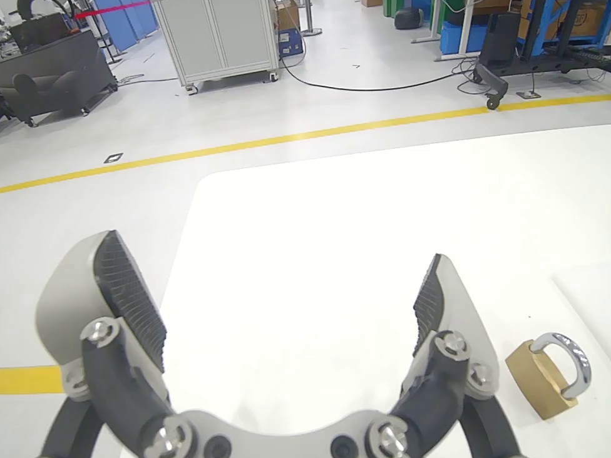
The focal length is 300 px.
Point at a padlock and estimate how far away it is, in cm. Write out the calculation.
Pixel: (534, 373)
Edge pixels: (534, 341), (573, 406)
Size in pixels = √((573 - 534)² + (406 - 341)²) = 76 px
True size ≈ 4.4 cm
Depth = focal length × true size / size in pixels = 300 × 4.4 / 76 = 17.4 cm
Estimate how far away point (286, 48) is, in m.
3.27
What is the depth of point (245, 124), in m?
2.27
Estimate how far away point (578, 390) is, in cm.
16.5
